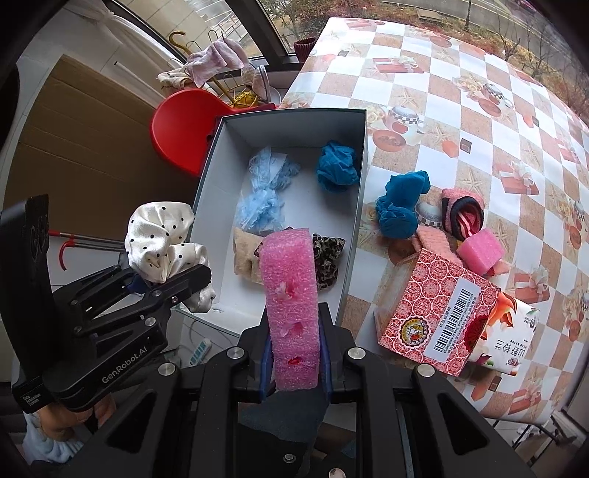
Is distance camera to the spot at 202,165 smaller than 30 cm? no
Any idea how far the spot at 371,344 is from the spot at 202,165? about 73.3 cm
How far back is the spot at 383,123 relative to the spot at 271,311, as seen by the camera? about 21.9 cm
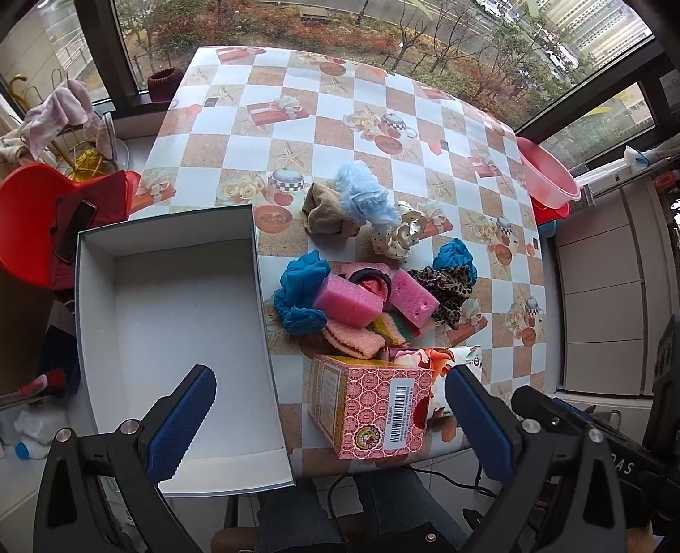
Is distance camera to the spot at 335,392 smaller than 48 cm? yes
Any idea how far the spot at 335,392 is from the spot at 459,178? about 44.7 cm
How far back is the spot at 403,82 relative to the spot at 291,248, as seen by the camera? about 11.6 cm
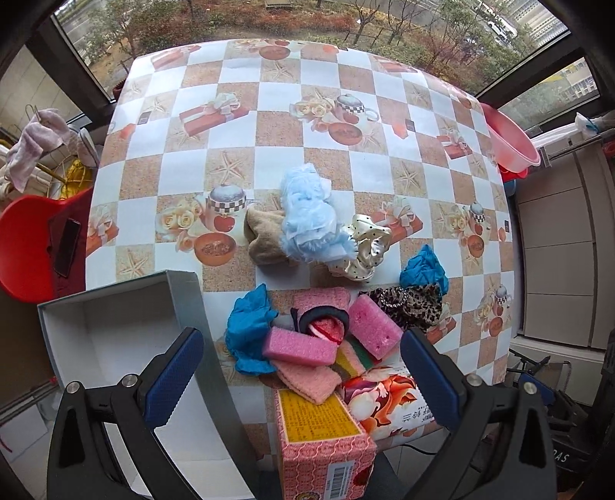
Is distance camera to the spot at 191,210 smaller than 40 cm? yes
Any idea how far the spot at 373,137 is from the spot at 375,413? about 38.0 cm
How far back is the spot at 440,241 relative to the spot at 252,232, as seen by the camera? about 7.8 cm
